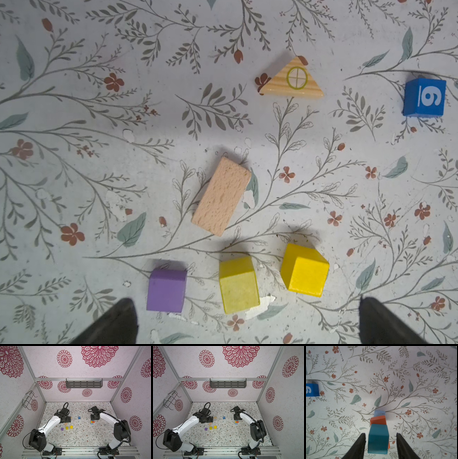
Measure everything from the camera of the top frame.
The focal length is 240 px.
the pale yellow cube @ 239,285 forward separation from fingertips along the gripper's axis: 7.6 cm
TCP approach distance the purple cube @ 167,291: 8.0 cm
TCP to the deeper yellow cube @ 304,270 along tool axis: 8.4 cm
